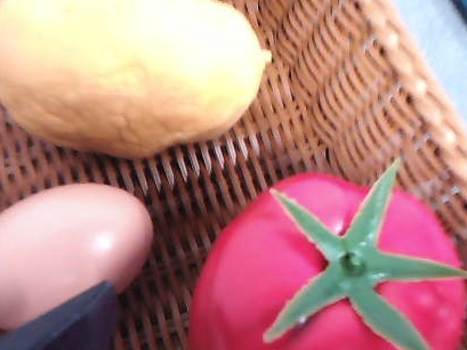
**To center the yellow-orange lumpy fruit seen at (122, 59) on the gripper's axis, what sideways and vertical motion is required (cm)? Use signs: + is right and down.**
(-6.1, -4.5)

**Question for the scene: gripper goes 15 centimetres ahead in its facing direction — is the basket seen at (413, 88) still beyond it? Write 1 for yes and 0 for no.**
0

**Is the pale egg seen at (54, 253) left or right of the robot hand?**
left

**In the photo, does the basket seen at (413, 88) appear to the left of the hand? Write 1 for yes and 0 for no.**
0

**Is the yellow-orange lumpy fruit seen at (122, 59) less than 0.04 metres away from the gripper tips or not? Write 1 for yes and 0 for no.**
0

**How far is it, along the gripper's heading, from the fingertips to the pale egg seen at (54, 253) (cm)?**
3.8

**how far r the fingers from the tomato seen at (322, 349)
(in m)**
0.015

